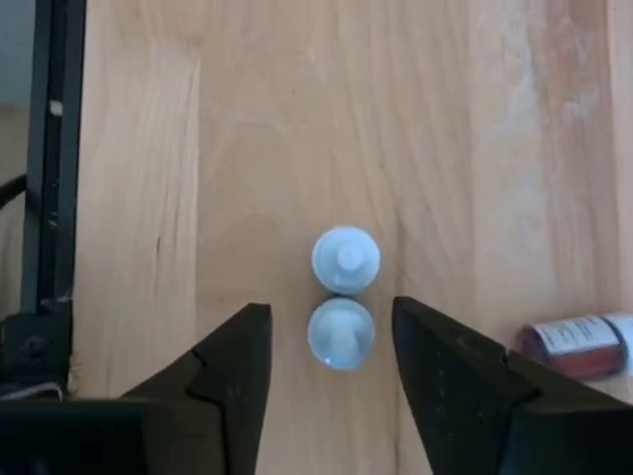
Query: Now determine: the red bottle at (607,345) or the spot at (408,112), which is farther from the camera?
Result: spot at (408,112)
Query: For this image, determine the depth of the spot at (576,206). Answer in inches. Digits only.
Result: 5.6
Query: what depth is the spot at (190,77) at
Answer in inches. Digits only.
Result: 5.7
